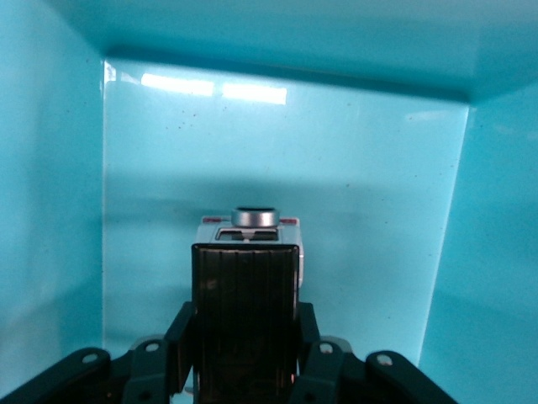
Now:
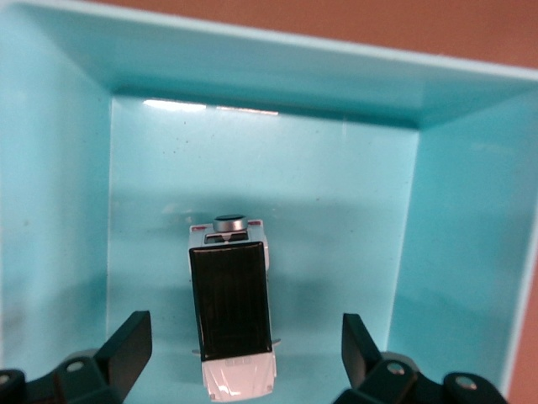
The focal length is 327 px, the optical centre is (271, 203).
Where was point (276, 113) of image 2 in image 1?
[300, 81]
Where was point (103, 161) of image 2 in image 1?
[95, 138]
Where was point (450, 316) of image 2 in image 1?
[511, 326]
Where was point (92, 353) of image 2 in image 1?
on the gripper
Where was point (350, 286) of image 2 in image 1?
[381, 285]
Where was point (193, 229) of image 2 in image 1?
[205, 220]
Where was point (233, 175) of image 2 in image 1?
[249, 156]
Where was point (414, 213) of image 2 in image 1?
[460, 201]
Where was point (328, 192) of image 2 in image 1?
[360, 176]
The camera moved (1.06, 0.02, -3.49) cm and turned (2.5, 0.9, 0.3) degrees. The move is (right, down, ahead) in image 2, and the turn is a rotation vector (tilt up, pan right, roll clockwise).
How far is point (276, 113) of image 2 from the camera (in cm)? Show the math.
In image 1: (300, 81)
Lens distortion: small
Corrected for the turn = (300, 81) rotated by (-2.5, -0.9, -0.3) degrees = (294, 97)
Parallax in x = 294 - 276 = 18 px
Pixels from centre = 294 - 271 = 23 px
Depth = (focal length * move right - pixels from centre * move ahead) / parallax = (327 * 1.06 - 23 * (-3.49)) / 18 = (346.62 - (-80.27)) / 18 = 426.89 / 18 = 23.7 cm
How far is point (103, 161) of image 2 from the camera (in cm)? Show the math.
In image 1: (95, 138)
Lens distortion: small
Corrected for the turn = (95, 138) rotated by (-2.5, -0.9, -0.3) degrees = (89, 153)
Parallax in x = 89 - 103 = -14 px
Pixels from centre = 89 - 271 = -182 px
Depth = (focal length * move right - pixels from centre * move ahead) / parallax = (327 * 1.06 - (-182) * (-3.49)) / (-14) = (346.62 - 635.18) / (-14) = -288.56 / (-14) = 20.6 cm
